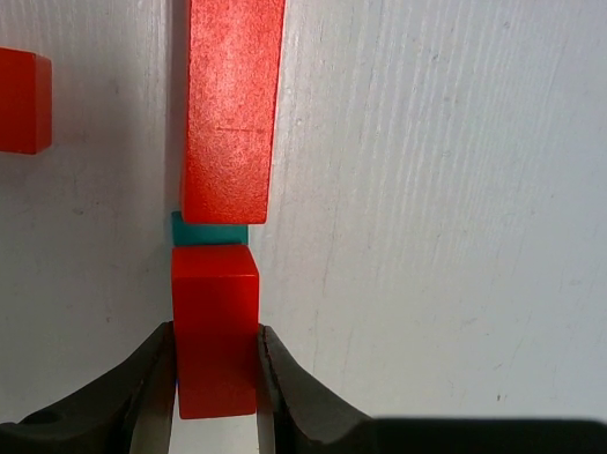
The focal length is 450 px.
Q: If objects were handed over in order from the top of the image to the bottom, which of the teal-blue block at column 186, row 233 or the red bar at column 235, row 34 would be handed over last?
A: The teal-blue block.
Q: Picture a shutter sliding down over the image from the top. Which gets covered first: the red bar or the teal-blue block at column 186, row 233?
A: The red bar.
